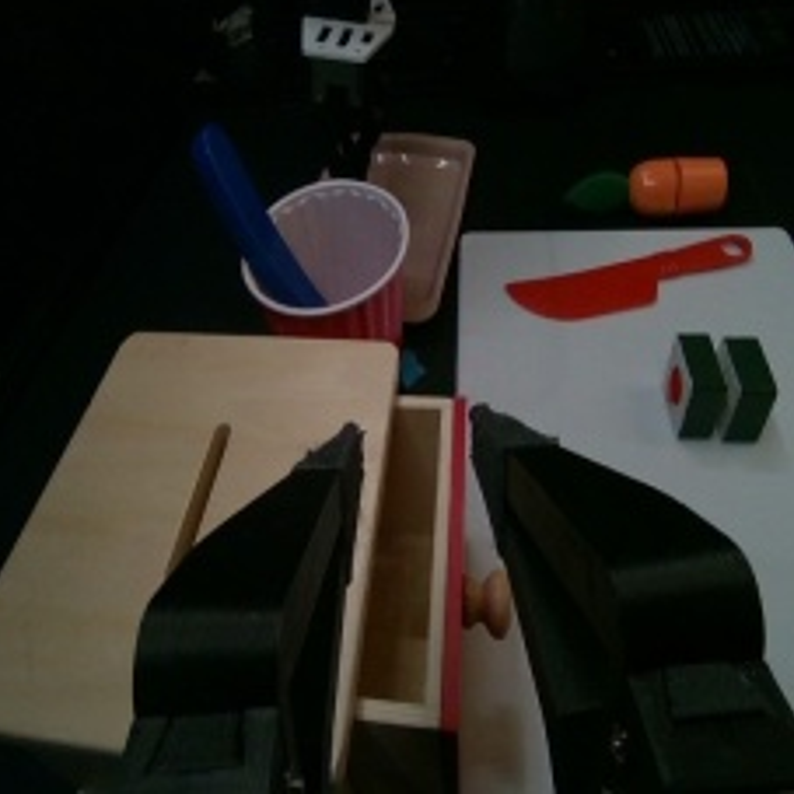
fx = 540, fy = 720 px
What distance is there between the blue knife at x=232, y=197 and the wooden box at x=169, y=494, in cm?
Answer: 13.0 cm
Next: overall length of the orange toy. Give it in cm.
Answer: 7.5 cm
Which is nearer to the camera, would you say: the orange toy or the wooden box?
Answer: the wooden box
